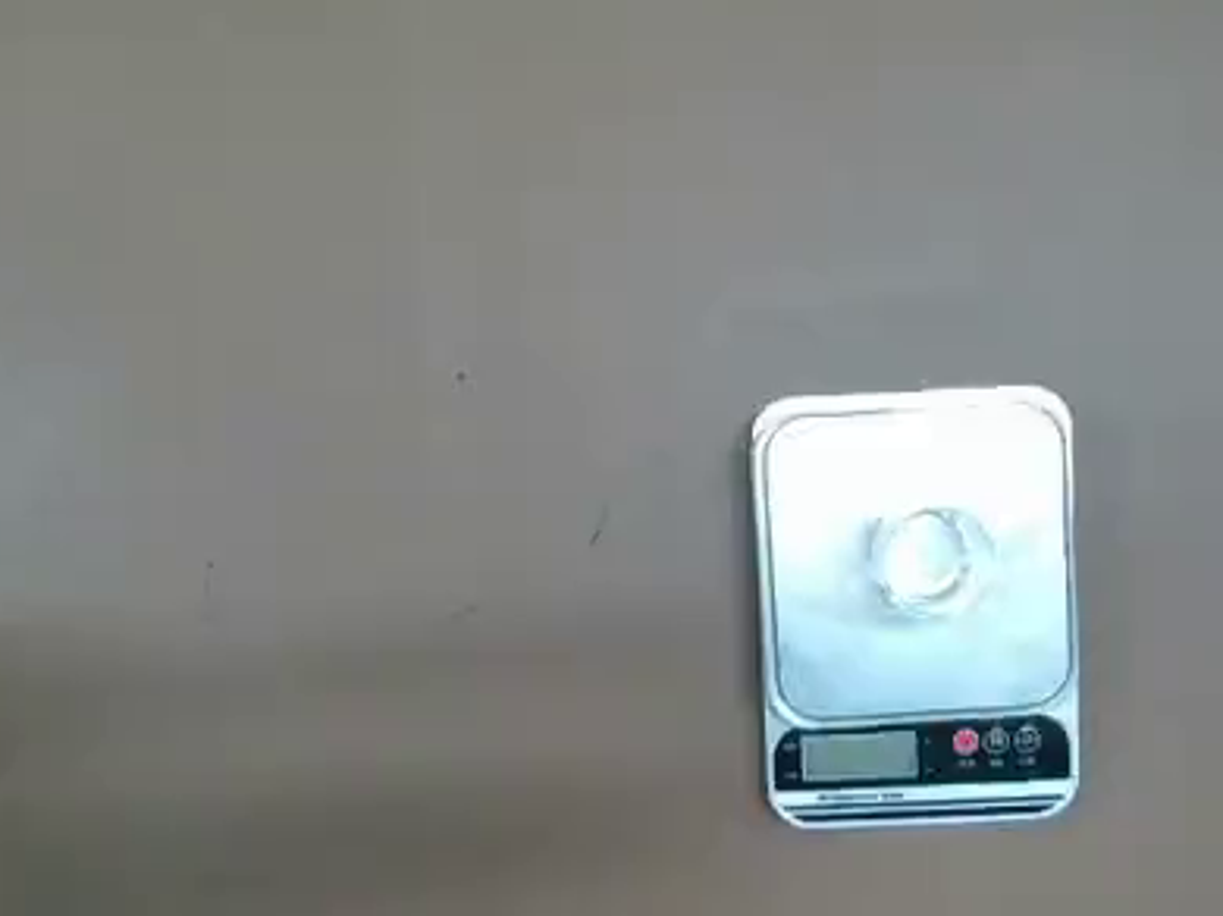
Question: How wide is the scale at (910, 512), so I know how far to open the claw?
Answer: 14.1 cm

